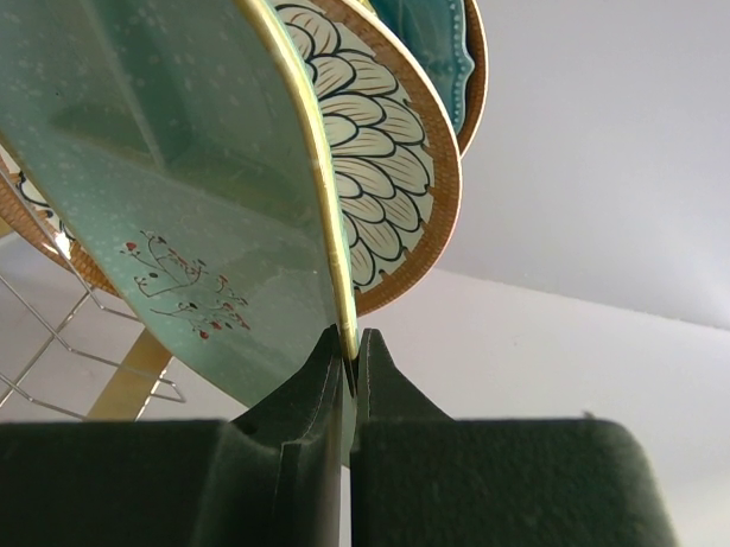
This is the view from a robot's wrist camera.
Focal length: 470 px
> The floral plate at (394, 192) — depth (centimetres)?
roughly 22.0 centimeters
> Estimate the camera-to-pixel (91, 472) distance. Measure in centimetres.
roughly 3.2 centimeters
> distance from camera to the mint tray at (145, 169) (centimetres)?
roughly 16.4 centimeters
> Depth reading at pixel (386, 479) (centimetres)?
roughly 3.1 centimeters
